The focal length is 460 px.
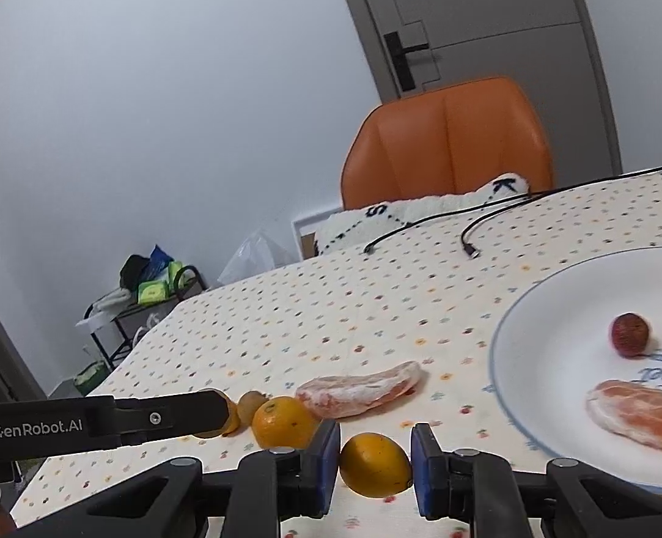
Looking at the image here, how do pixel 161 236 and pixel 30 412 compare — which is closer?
pixel 30 412

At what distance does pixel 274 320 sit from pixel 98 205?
189.9 cm

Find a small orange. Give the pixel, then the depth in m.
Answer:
[375,464], 0.114 m

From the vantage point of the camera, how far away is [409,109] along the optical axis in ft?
3.216

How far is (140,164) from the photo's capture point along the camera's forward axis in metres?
1.892

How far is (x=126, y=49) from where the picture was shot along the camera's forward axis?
169.7cm

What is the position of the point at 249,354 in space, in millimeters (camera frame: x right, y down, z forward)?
(-78, 80, 423)

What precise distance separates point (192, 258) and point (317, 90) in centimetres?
92.5

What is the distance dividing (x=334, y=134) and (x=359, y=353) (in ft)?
4.922

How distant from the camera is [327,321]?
0.428 m

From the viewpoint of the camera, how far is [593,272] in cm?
26.9

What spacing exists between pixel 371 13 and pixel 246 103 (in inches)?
23.51

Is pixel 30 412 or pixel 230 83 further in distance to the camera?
pixel 230 83

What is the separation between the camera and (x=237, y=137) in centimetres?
179.0

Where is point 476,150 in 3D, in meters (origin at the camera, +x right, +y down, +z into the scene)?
(0.295, -0.253, 0.896)

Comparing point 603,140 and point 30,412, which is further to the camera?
point 603,140

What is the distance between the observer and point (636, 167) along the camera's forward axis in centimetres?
140.5

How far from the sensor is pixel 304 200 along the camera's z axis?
6.078 feet
